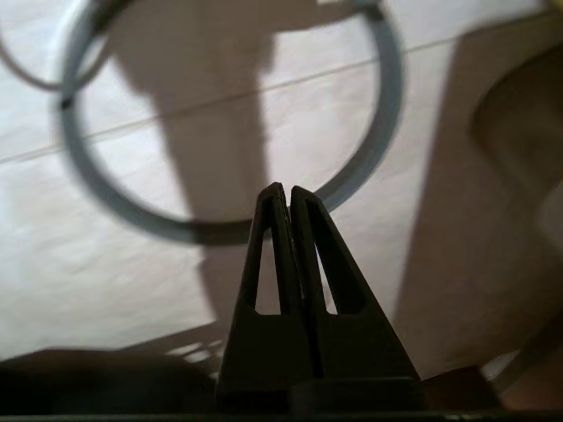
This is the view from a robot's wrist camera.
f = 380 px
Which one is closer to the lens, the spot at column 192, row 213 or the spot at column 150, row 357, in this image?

The spot at column 192, row 213 is closer.

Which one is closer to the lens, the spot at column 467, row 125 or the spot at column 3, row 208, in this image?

The spot at column 3, row 208 is closer.

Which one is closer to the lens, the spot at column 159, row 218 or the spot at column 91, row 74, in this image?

The spot at column 91, row 74 is closer.

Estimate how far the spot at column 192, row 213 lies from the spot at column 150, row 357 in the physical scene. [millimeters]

approx 314 millimetres

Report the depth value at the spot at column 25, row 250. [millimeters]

345 millimetres.

